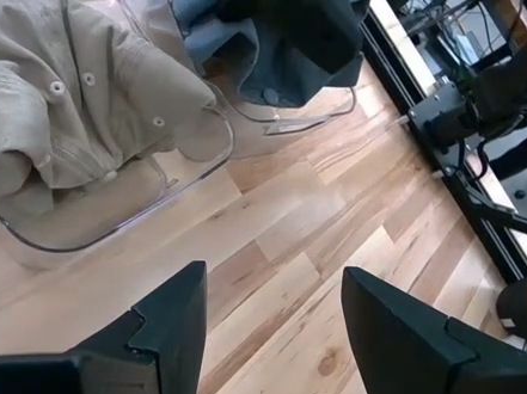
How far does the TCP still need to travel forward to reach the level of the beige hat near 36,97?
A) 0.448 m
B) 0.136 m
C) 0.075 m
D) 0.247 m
B
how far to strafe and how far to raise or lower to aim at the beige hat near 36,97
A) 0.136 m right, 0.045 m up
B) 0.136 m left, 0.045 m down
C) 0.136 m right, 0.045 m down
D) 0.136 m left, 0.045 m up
D
